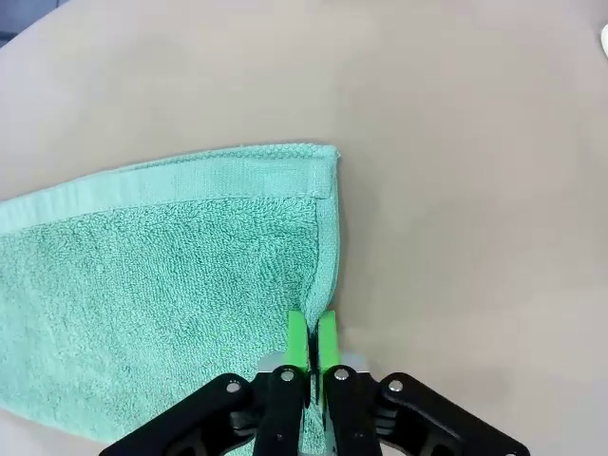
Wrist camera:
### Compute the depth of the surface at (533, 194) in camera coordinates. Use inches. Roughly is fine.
5 in

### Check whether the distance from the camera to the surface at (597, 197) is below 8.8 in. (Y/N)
Y

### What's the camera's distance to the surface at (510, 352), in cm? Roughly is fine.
15 cm

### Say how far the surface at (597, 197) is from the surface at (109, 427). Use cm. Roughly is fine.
31 cm

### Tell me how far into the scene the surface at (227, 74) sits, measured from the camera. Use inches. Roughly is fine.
6 in

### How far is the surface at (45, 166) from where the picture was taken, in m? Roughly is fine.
0.17 m

